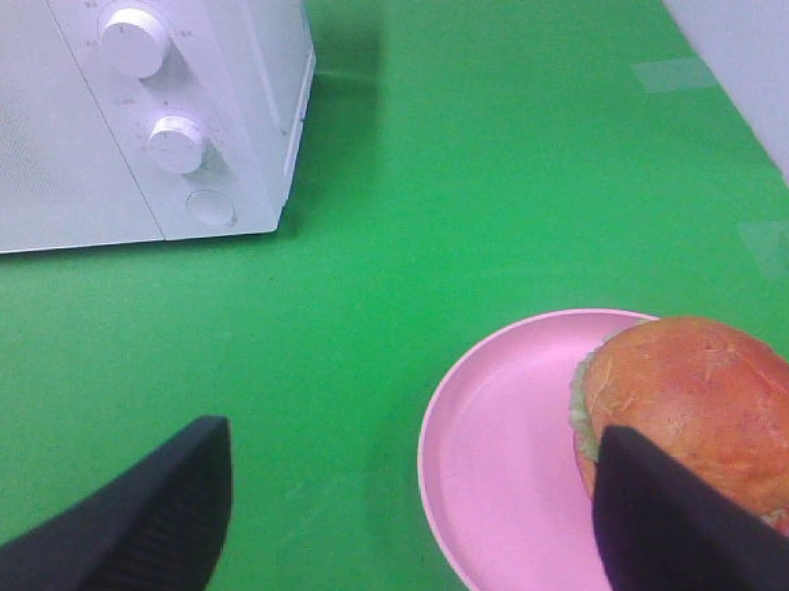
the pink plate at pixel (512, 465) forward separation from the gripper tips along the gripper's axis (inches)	9
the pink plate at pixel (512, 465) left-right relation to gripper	right
